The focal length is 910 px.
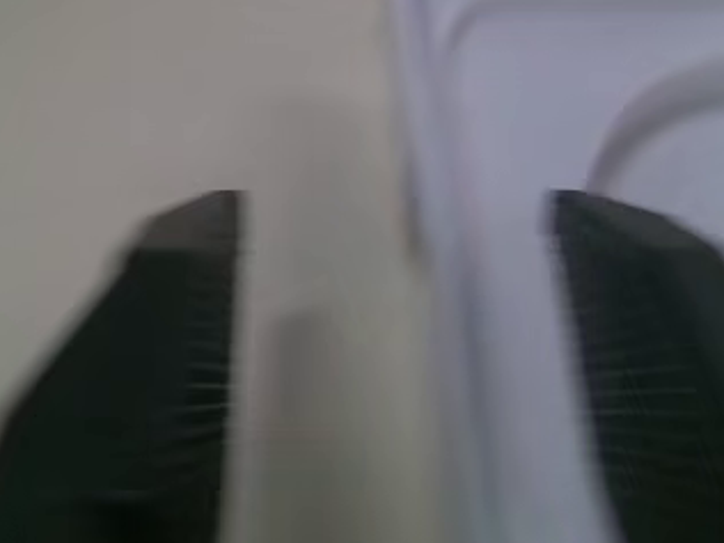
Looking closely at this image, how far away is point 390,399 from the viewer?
0.354 feet

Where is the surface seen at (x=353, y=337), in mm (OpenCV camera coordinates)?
(-1, 8, 111)

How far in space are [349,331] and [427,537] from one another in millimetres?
25

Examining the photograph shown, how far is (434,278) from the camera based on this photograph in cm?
11.6

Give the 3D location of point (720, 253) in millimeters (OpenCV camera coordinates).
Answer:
(32, -2, 82)

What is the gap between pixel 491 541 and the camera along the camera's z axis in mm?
103

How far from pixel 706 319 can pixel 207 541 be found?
0.144 ft

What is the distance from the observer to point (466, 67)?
0.133m

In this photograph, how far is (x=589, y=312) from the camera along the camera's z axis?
91 mm

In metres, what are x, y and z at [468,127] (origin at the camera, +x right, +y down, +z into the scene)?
(0.015, -0.021, 0.129)

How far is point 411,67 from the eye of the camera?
12.9 centimetres

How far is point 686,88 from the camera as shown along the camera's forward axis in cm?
13.5

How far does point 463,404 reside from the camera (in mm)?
109

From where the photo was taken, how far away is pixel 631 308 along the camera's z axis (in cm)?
8.1

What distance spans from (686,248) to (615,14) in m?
0.071
